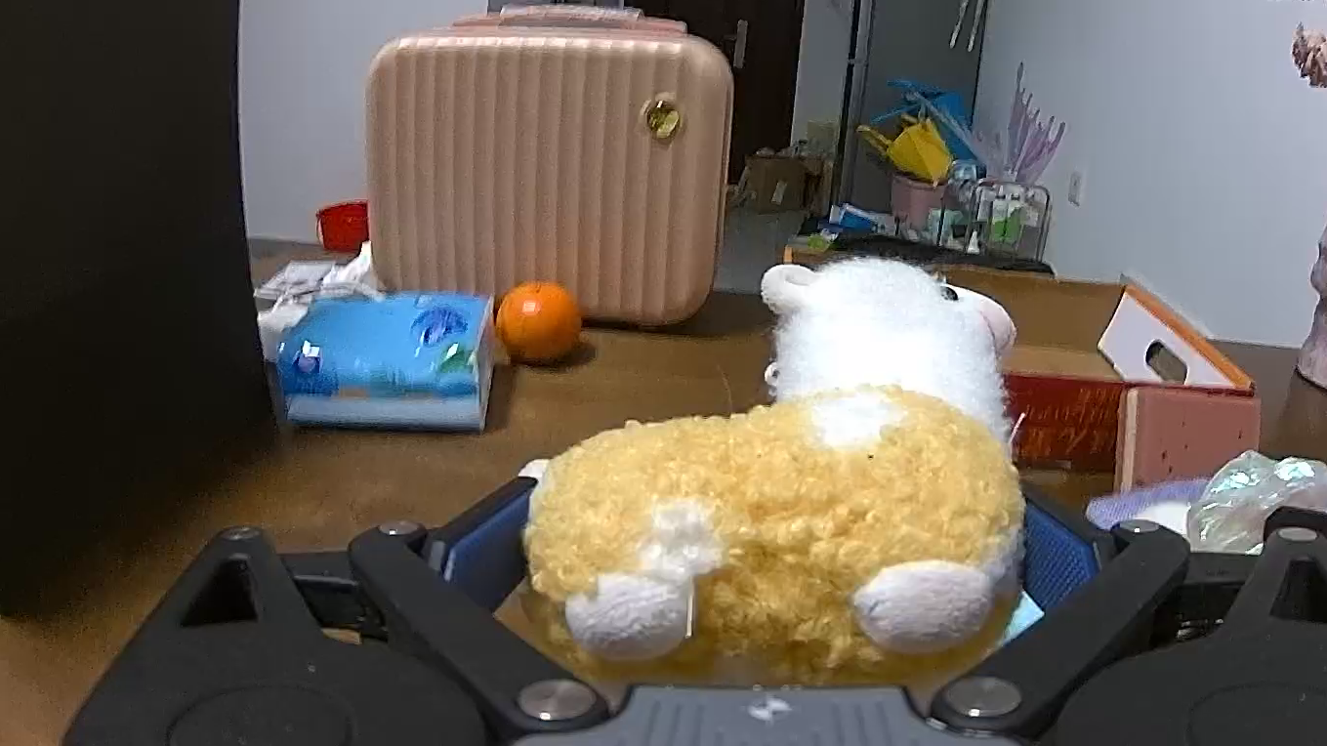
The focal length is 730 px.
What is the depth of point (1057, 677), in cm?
6.2
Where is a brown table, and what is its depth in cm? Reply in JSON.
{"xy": [631, 395], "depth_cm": 48.8}
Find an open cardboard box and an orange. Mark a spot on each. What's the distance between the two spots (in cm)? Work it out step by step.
Open cardboard box: at (1061, 416), depth ≈ 42.2 cm
Orange: at (538, 321), depth ≈ 50.1 cm
Gap across the image ≈ 34.9 cm
Depth gap = 50.1 - 42.2 = 7.9 cm
Total distance = √(gap across the image² + depth gap²) = √(34.9² + 7.9²) = 35.8 cm
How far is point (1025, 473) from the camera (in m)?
0.436
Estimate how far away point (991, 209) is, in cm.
201.7
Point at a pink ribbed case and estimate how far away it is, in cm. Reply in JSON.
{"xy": [546, 163], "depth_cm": 53.4}
